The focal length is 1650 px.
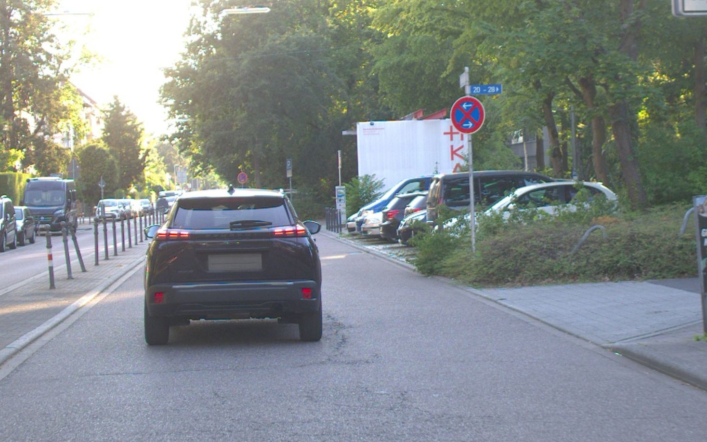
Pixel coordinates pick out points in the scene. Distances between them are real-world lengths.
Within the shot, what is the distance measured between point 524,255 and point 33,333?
9113mm

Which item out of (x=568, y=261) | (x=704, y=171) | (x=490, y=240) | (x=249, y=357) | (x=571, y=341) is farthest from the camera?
(x=704, y=171)

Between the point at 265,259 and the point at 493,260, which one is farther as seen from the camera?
the point at 493,260

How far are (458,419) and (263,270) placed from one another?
16.1ft

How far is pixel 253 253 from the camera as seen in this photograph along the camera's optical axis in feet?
50.7

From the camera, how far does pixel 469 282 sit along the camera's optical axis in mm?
25627

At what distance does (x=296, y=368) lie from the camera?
14182 mm

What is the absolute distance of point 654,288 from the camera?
21085mm

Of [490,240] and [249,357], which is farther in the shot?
[490,240]

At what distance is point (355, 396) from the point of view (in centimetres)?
1221

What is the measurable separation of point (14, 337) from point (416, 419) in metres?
7.70

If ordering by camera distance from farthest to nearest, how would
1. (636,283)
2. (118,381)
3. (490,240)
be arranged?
1. (490,240)
2. (636,283)
3. (118,381)

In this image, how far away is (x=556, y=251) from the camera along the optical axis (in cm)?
2442

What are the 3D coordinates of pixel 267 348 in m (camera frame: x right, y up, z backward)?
(-0.84, -1.23, -15.99)

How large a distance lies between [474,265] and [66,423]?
16445 millimetres

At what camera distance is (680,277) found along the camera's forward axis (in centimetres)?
2247

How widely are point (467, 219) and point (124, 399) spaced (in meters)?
17.0

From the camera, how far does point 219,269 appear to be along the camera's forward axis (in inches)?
611

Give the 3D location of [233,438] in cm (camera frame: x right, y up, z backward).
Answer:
(-73, -132, -1010)

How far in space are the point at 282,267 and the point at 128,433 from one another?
521 cm

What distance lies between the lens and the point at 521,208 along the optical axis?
27.4m

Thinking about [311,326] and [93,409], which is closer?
[93,409]

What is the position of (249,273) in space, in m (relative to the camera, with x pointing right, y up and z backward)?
(-0.98, -0.49, -15.47)
